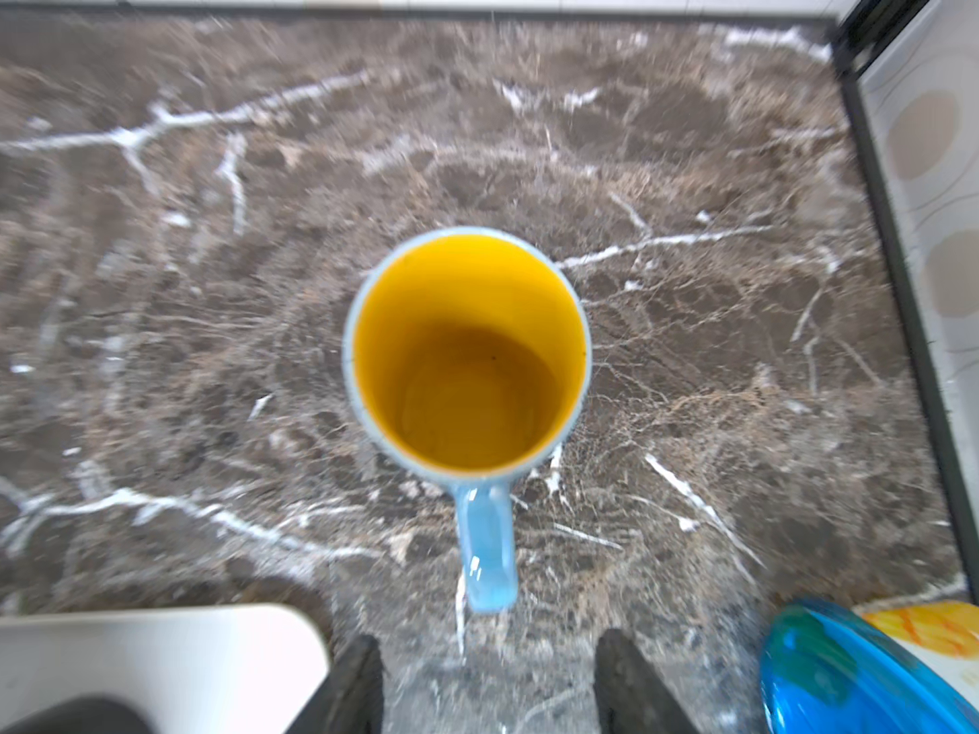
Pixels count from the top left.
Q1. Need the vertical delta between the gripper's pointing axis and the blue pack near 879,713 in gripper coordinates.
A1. The blue pack near 879,713 is 3.8 inches down.

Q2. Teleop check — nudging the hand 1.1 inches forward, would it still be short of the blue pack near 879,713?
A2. yes

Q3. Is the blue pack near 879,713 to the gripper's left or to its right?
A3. That's right.

